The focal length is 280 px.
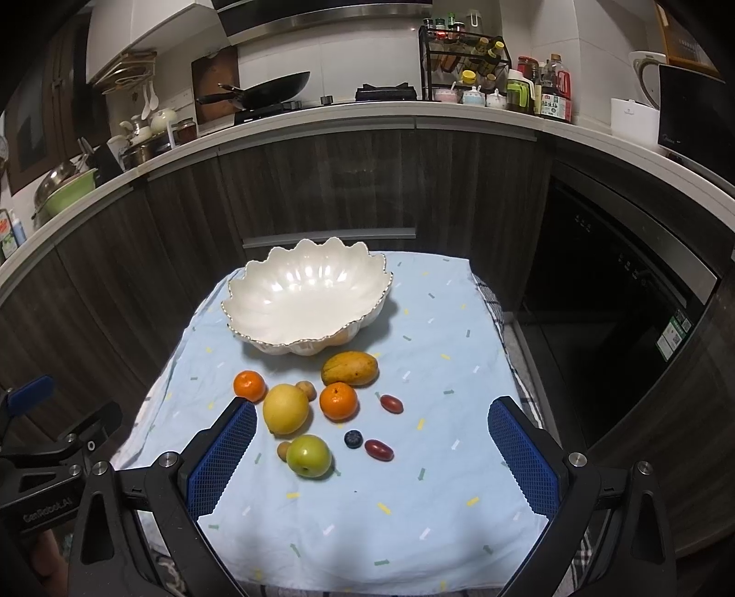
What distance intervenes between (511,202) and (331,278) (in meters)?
0.60

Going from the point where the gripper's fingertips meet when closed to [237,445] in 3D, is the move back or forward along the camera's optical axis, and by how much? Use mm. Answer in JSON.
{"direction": "back", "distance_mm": 41}

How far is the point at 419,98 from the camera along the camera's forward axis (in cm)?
87.2

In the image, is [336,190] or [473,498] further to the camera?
[336,190]

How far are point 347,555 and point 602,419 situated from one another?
0.62m

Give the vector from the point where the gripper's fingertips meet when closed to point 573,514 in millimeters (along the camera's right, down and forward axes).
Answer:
(46, 10, -88)

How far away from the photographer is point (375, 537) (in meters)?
0.22

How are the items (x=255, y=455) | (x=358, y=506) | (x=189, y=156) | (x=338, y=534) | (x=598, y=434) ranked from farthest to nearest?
1. (x=189, y=156)
2. (x=598, y=434)
3. (x=255, y=455)
4. (x=358, y=506)
5. (x=338, y=534)

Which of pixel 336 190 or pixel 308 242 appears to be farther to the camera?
pixel 336 190

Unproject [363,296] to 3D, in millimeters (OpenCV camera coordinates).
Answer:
(-16, -35, 495)

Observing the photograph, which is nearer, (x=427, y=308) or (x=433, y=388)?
(x=433, y=388)

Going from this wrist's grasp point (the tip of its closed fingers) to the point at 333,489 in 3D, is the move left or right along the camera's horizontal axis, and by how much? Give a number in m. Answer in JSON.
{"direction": "left", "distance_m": 0.043}

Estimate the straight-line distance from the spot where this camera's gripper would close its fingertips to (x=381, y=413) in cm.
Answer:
22.3

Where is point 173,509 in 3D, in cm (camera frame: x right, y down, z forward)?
(-4.9, 4.7, 4.4)

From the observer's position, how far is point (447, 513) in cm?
23.2

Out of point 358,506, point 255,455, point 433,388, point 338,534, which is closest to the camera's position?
point 338,534

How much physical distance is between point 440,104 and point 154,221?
1.06 meters

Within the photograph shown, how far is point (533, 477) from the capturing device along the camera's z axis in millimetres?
66

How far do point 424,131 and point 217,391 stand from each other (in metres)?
0.75

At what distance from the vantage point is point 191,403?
0.34m

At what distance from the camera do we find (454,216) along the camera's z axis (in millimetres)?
794

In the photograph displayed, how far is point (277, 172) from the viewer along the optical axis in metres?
0.72

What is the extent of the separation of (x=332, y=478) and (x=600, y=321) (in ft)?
2.10

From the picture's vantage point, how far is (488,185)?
71.2cm

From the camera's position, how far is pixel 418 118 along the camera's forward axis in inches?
23.71

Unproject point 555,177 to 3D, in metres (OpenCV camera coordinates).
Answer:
(0.511, -0.388, 0.598)

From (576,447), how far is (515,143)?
844 millimetres
